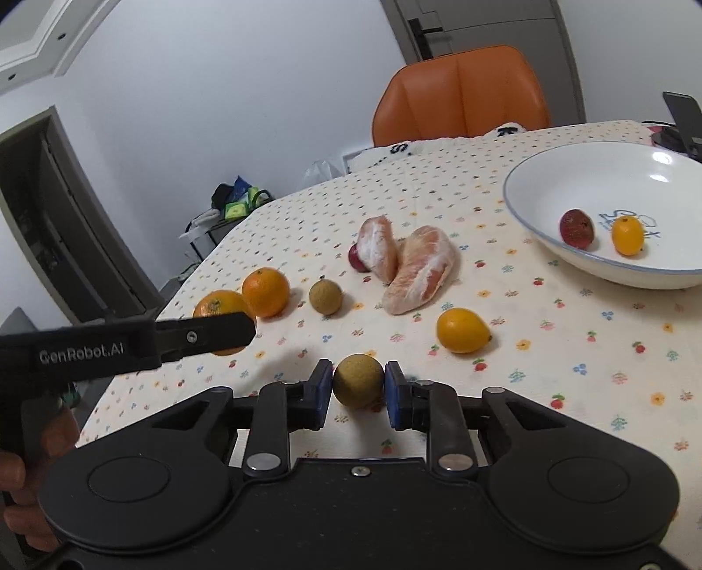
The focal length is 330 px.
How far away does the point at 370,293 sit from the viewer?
0.242 m

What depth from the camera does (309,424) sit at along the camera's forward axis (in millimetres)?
95

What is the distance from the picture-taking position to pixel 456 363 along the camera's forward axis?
6.50 inches

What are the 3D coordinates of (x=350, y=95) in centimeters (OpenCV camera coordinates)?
(-5.5, -100.6, 148.7)

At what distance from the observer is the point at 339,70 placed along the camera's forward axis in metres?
1.405

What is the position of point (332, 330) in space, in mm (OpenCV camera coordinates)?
(-20, 28, 224)

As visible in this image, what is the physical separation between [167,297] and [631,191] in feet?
9.617

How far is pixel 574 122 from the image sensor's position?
130.5 cm

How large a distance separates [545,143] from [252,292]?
0.415m

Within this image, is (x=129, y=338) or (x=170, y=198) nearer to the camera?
(x=129, y=338)

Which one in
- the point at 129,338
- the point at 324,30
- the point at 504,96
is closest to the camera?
the point at 129,338

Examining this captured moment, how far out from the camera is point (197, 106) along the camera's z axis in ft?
5.208

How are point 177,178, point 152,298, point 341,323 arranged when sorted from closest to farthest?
1. point 341,323
2. point 177,178
3. point 152,298

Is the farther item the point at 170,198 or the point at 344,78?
the point at 170,198

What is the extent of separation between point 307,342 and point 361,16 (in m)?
1.693

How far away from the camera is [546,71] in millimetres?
1179

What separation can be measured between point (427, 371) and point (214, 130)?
2.042 metres

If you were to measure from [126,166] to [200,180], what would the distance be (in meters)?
0.746

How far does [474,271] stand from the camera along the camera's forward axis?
0.218 m

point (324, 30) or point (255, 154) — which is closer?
point (324, 30)

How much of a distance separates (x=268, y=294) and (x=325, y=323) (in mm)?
55

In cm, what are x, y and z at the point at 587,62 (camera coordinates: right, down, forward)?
(106.6, -106.7, 97.1)

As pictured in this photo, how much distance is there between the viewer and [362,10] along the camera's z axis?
3.860 feet
